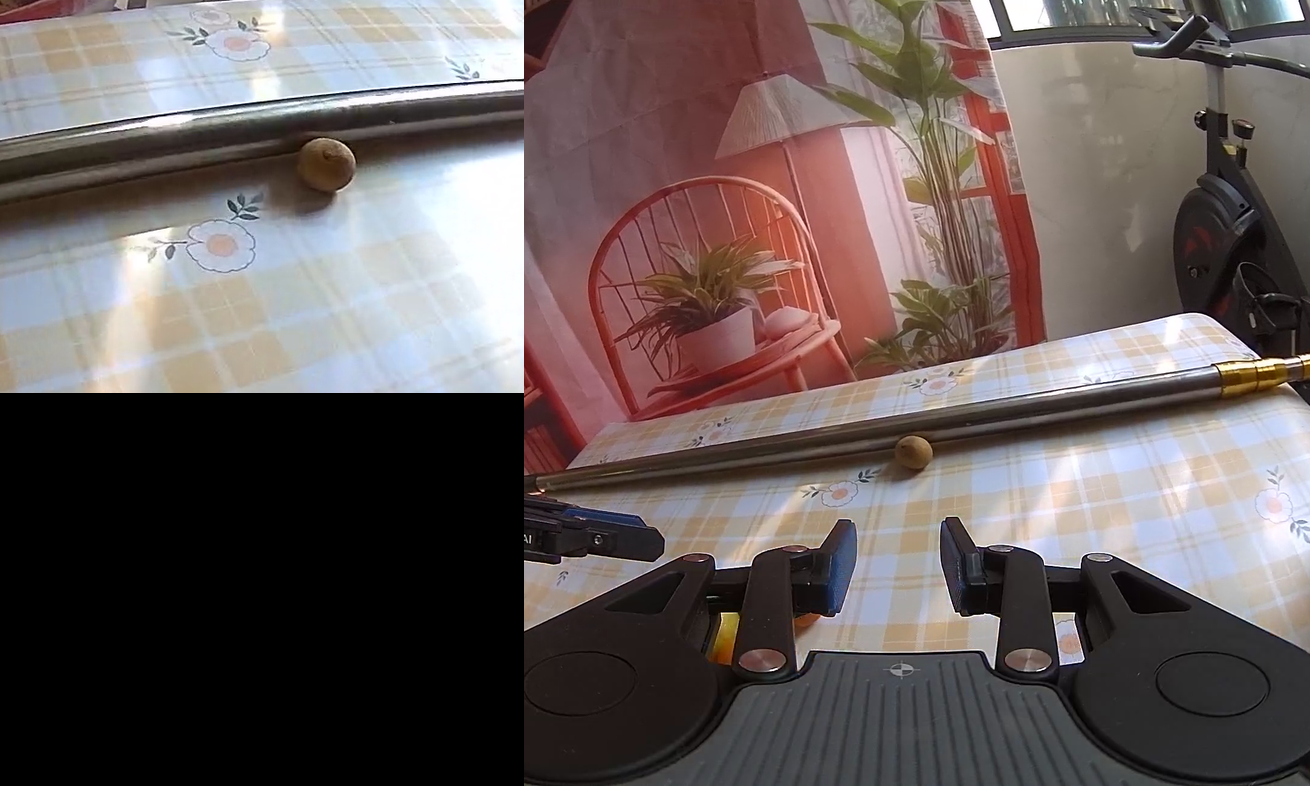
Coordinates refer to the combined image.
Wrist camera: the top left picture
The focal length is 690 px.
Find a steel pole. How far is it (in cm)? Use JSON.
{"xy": [49, 168], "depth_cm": 27.1}
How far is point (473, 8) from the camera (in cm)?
53.6
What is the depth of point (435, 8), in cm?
51.5
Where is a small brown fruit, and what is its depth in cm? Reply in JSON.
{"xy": [326, 163], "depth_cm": 32.1}
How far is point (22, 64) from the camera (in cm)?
34.4
